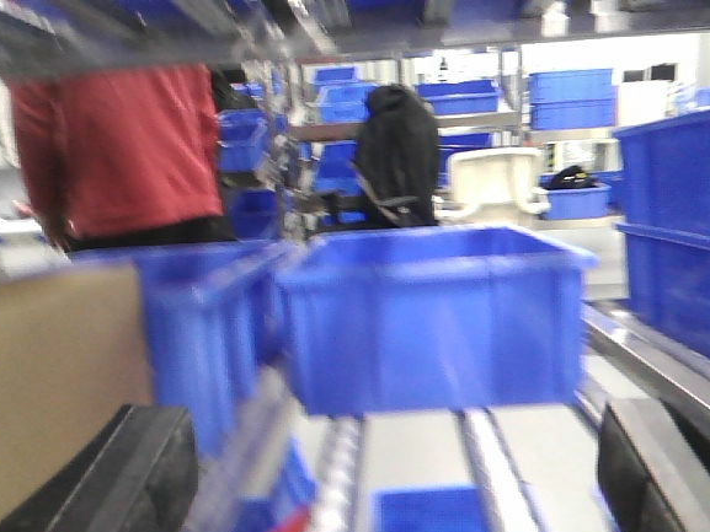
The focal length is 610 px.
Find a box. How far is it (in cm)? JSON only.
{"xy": [700, 177], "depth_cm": 77.7}
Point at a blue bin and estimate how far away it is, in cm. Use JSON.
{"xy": [454, 318], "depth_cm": 66.0}
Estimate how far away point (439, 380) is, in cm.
67.7
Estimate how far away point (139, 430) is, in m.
0.106
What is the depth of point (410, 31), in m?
0.950
